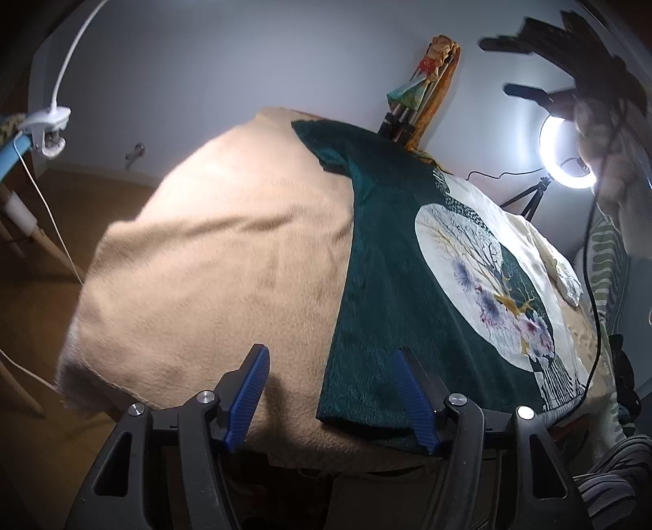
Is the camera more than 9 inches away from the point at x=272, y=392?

no

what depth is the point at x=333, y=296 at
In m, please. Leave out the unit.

0.173

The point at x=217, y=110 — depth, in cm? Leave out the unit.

53.0

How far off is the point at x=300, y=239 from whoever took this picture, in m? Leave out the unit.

0.195

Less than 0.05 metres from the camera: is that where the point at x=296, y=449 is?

no

